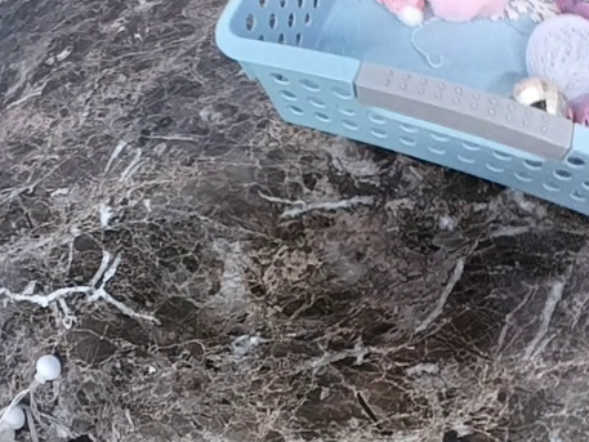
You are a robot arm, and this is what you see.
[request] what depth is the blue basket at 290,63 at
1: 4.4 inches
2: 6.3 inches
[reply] 2
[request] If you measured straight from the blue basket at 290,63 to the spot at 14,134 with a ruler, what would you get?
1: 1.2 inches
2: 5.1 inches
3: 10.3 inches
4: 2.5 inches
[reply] 3
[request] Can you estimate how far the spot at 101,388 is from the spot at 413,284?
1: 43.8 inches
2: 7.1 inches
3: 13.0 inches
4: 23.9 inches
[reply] 2
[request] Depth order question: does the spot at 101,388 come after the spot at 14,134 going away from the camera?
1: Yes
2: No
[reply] 2
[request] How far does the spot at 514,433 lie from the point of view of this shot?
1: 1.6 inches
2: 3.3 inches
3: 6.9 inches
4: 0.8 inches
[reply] 3
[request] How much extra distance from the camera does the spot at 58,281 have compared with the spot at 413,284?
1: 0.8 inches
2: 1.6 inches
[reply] 2
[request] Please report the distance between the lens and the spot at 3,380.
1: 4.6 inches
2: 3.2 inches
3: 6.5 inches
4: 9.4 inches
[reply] 4
